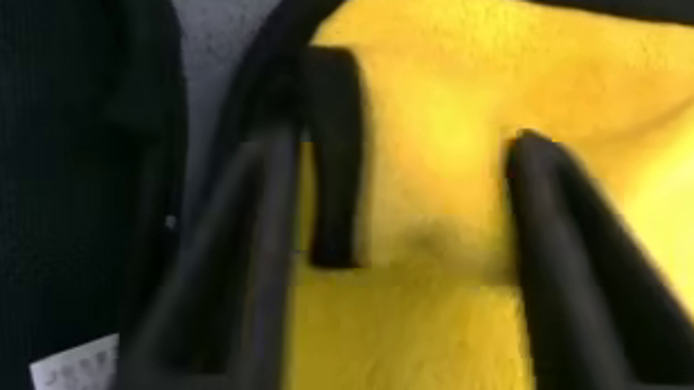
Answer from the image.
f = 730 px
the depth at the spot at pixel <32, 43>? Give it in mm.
136
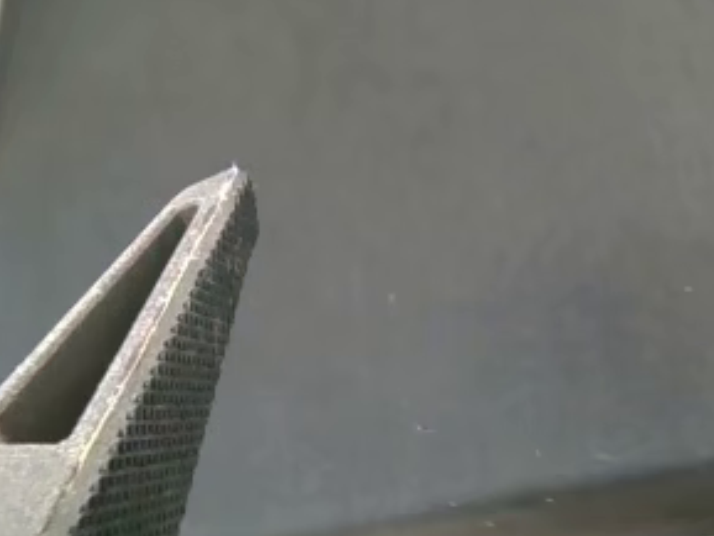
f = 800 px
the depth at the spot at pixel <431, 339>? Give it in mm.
401
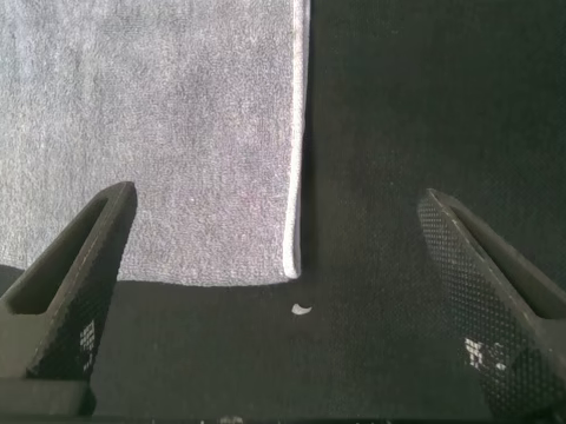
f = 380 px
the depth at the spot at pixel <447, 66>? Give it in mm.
214
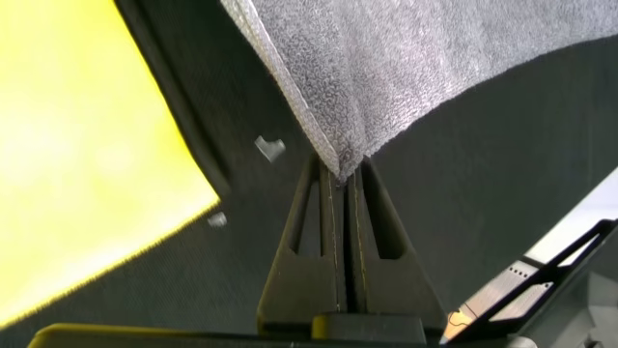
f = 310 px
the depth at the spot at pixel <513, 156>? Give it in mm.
263
